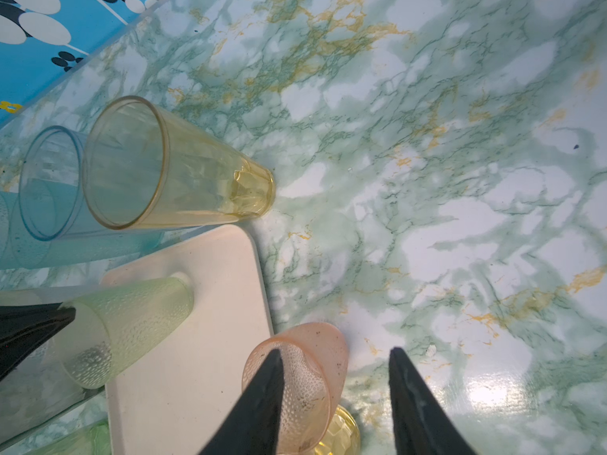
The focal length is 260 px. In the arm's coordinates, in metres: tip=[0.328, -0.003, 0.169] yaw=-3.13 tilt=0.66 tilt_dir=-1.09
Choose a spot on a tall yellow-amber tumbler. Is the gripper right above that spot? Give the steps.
Tall yellow-amber tumbler: pixel (165, 176)
Spot straight below the gripper: (388, 288)
Gap right in the image ≈ -0.116 m
Gap up in the image ≈ 0.078 m
Image right, in the arm's axes = (cos(yaw), sin(yaw)) = (cos(-3.13), sin(-3.13)) = (-1.000, -0.012)
Image up, in the arm's axes = (-sin(yaw), cos(yaw)) = (0.012, -1.000)
Move = gap right · image right + gap up · image up = -0.116 · (-1.000, -0.012) + 0.078 · (0.012, -1.000) = (0.117, -0.077) m
Goal = tip + move = (0.328, -0.003) + (0.117, -0.077) = (0.445, -0.080) m
Distance to move = √(0.117² + (-0.077)²) = 0.140 m
Lined up (within 0.02 m)? 0.140 ≥ 0.02, so no
